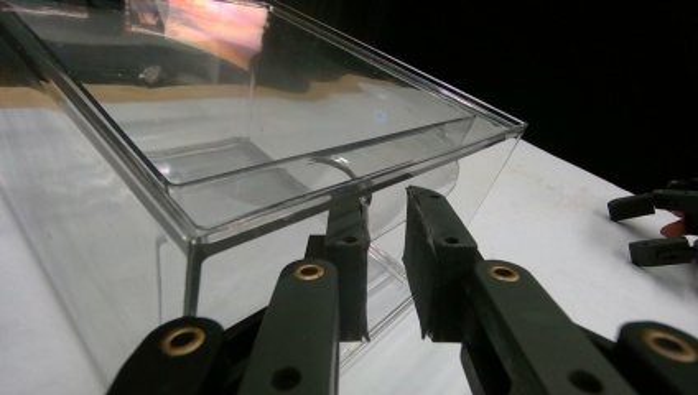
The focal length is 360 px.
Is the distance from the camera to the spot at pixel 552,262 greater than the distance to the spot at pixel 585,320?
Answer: Yes.
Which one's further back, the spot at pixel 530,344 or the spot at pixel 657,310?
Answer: The spot at pixel 657,310.
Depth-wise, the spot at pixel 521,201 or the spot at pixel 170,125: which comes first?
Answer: The spot at pixel 170,125.
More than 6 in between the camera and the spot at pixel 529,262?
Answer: Yes.
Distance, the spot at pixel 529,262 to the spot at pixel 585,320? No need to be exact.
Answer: Around 2 in.
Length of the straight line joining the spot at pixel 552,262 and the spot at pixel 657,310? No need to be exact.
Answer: Around 3 in.
